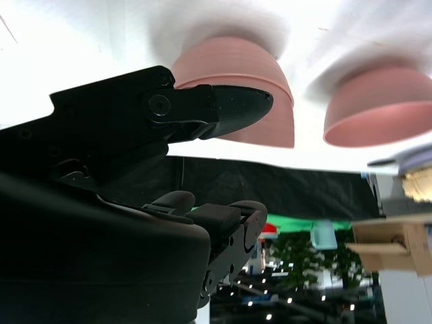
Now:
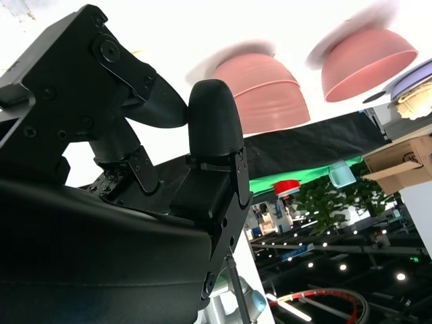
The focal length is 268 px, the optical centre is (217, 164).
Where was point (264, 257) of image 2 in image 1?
[225, 293]
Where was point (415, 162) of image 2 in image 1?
[403, 247]
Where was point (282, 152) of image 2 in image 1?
[268, 191]
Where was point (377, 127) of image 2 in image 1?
[375, 199]
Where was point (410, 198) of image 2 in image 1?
[387, 283]
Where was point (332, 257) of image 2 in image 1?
[293, 316]
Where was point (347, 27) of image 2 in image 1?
[375, 57]
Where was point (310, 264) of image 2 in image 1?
[269, 317]
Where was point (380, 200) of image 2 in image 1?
[357, 274]
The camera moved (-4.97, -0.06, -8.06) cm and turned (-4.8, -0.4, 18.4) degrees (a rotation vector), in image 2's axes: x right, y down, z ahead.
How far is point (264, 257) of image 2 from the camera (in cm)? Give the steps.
In image 1: (225, 293)
Lens distortion: small
Corrected for the turn = (225, 293) rotated by (4.8, 0.4, -18.4) degrees = (262, 258)
Parallax in x = 262 - 264 = -2 px, too small to triangulate
Depth by eye: about 594.6 cm
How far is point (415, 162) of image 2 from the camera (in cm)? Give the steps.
In image 1: (403, 247)
Lens distortion: small
Corrected for the turn = (403, 247) rotated by (4.8, 0.4, -18.4) degrees = (416, 162)
Parallax in x = 416 - 415 = 1 px, too small to triangulate
Depth by eye: about 175.0 cm
